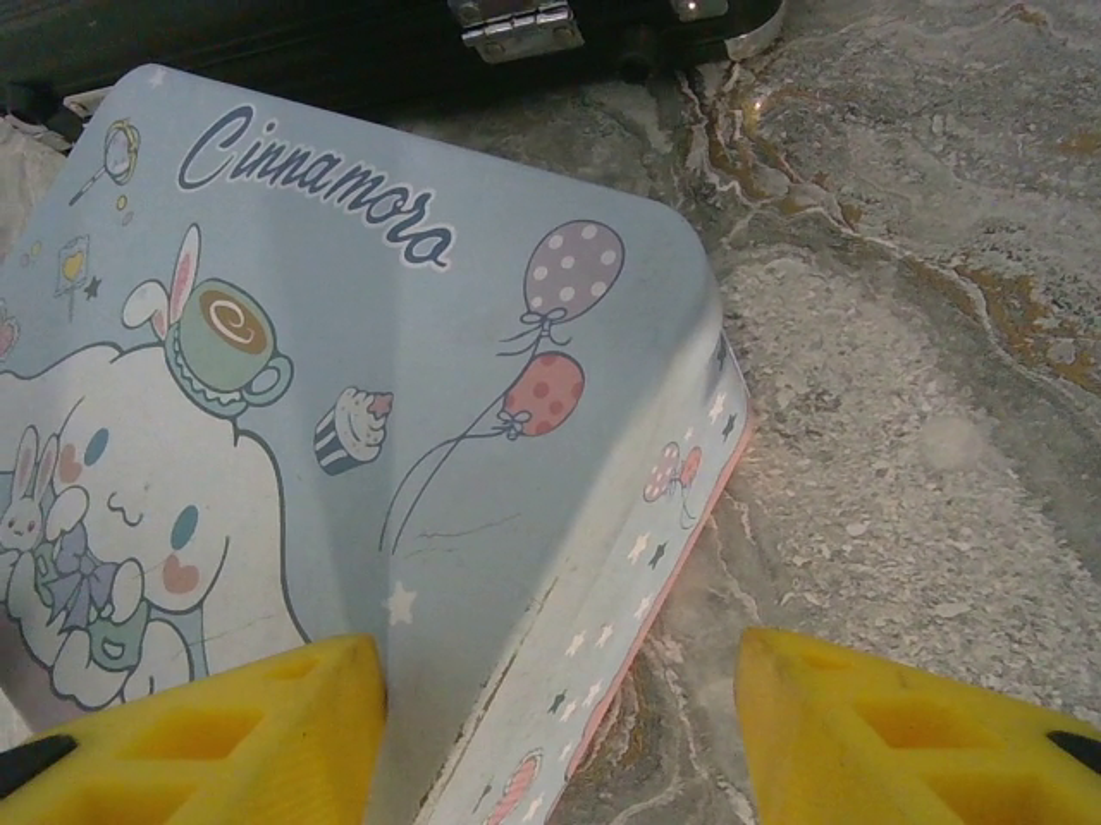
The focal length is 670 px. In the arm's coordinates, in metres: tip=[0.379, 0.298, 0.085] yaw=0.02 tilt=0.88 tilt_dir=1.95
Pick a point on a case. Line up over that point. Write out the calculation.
Case: pixel (310, 33)
Spot straight below the gripper: (560, 667)
Gap right in the picture ≈ -0.081 m
Gap up in the picture ≈ 0.176 m
Picture right, in the arm's axes = (cos(yaw), sin(yaw)) = (cos(0.02), sin(0.02)) = (1.000, 0.020)
Picture up, in the arm's axes = (-sin(yaw), cos(yaw)) = (-0.020, 1.000)
Move = gap right · picture right + gap up · picture up = -0.081 · (1.000, 0.020) + 0.176 · (-0.020, 1.000) = (-0.085, 0.174) m
Goal = tip + move = (0.379, 0.298) + (-0.085, 0.174) = (0.294, 0.472) m
Length of the move = √((-0.085)² + 0.174²) = 0.194 m
Lined up before the move (within 0.02 m)? 0.194 ≥ 0.02, so no
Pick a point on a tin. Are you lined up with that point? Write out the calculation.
Tin: pixel (346, 397)
Spot straight below the gripper: (560, 667)
Gap right in the picture ≈ -0.031 m
Gap up in the picture ≈ 0.042 m
Picture right, in the arm's axes = (cos(yaw), sin(yaw)) = (cos(0.02), sin(0.02)) = (1.000, 0.020)
Picture up, in the arm's axes = (-sin(yaw), cos(yaw)) = (-0.020, 1.000)
Move = gap right · picture right + gap up · picture up = -0.031 · (1.000, 0.020) + 0.042 · (-0.020, 1.000) = (-0.032, 0.041) m
Goal = tip + move = (0.379, 0.298) + (-0.032, 0.041) = (0.347, 0.339) m
Length of the move = √((-0.032)² + 0.041²) = 0.052 m
Lined up (within 0.02 m)? 0.052 ≥ 0.02, so no
